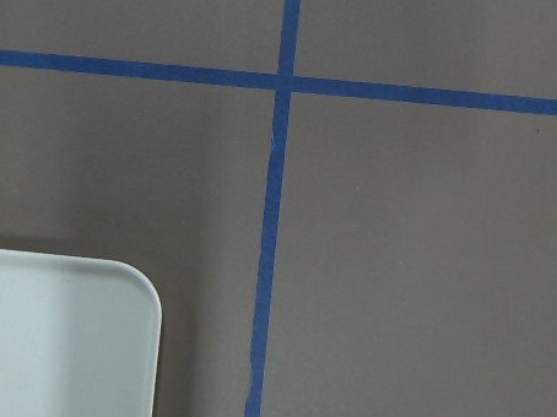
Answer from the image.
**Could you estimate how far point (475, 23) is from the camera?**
Estimated at 36.5 centimeters.

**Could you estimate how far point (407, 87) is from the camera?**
Estimated at 36.5 centimeters.

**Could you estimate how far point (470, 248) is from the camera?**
Estimated at 36.7 centimeters.

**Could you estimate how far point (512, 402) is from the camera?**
Estimated at 36.8 centimeters.

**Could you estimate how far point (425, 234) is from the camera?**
Estimated at 36.7 centimeters.

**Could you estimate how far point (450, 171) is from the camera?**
Estimated at 36.6 centimeters.

